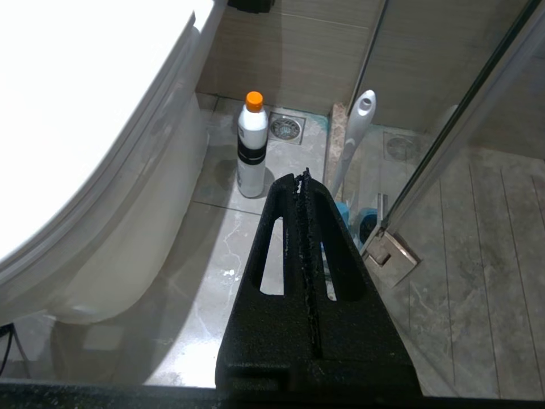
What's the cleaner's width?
about 2.3 inches

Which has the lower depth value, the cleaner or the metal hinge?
the metal hinge

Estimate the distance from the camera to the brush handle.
about 18.2 inches

